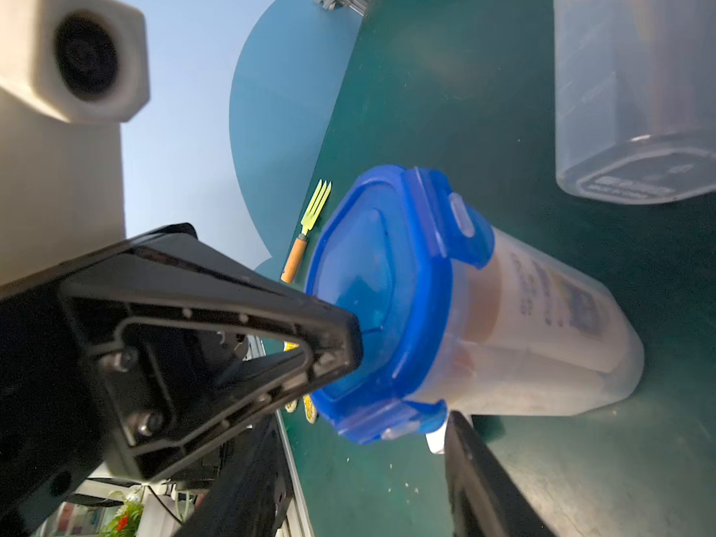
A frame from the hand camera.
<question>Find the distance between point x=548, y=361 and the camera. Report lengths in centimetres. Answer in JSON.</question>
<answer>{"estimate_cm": 11.6}</answer>
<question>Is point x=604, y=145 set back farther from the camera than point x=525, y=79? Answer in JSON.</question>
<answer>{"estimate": false}</answer>
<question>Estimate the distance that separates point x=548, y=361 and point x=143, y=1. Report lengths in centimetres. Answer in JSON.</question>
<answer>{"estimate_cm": 76.9}</answer>
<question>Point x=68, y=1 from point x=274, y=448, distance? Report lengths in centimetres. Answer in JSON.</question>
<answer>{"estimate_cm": 12.0}</answer>
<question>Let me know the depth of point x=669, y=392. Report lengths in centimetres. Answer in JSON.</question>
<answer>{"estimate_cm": 15.1}</answer>
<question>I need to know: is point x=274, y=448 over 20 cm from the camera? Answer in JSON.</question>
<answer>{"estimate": false}</answer>
